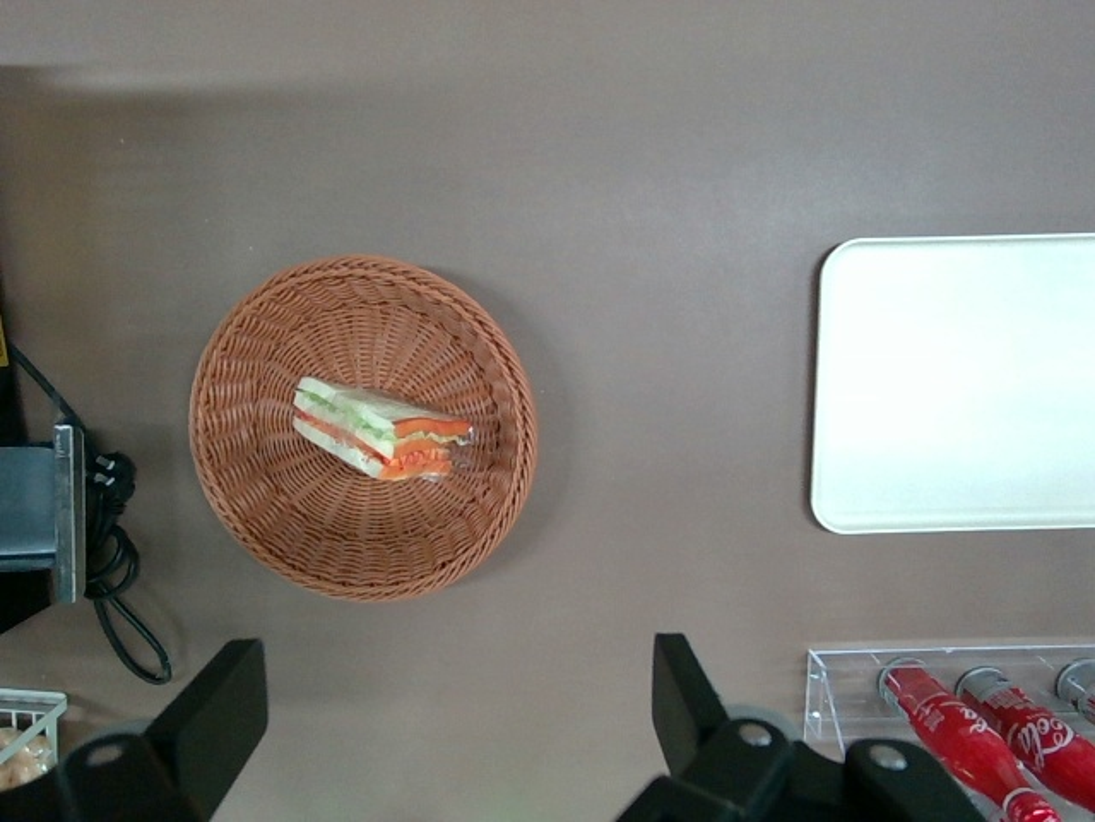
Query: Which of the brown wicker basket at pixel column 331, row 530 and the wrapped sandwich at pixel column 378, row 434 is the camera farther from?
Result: The brown wicker basket
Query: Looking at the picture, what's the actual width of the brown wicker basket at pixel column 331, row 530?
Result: 0.295m
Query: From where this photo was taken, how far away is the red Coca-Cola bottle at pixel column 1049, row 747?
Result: 0.543m
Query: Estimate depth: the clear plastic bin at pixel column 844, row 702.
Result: 0.645m
